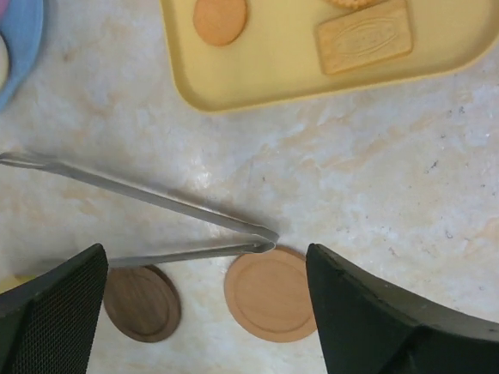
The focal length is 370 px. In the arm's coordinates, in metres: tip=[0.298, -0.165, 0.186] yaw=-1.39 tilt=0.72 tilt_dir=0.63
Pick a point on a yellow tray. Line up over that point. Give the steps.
Yellow tray: pixel (259, 72)
Where the gripper would land: (279, 186)
Error right in the image ≈ -0.019 m
Error up in the image ≈ 0.088 m
Image right, in the arm's axes = (cos(yaw), sin(yaw)) = (cos(-1.39), sin(-1.39)) = (0.180, -0.984)
Image up, in the arm's axes = (-sin(yaw), cos(yaw)) = (0.984, 0.180)
Move = error right × image right + error up × image up = -0.019 × (0.180, -0.984) + 0.088 × (0.984, 0.180) = (0.083, 0.035) m
New position = tip + move = (0.298, -0.165) + (0.083, 0.035) = (0.381, -0.130) m
Distance to move = √(0.083² + 0.035²) = 0.090 m
Lined up before the move (within 0.02 m)? 0.090 ≥ 0.02, so no
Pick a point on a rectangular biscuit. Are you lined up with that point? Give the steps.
Rectangular biscuit: pixel (365, 38)
Where the gripper would land: (279, 186)
Error right in the image ≈ 0.055 m
Error up in the image ≈ 0.106 m
Image right, in the arm's axes = (cos(yaw), sin(yaw)) = (cos(-1.39), sin(-1.39)) = (0.180, -0.984)
Image up, in the arm's axes = (-sin(yaw), cos(yaw)) = (0.984, 0.180)
Move = error right × image right + error up × image up = 0.055 × (0.180, -0.984) + 0.106 × (0.984, 0.180) = (0.114, -0.035) m
New position = tip + move = (0.298, -0.165) + (0.114, -0.035) = (0.412, -0.200) m
Distance to move = √(0.114² + (-0.035)²) = 0.119 m
Lined up (within 0.02 m)? 0.119 ≥ 0.02, so no
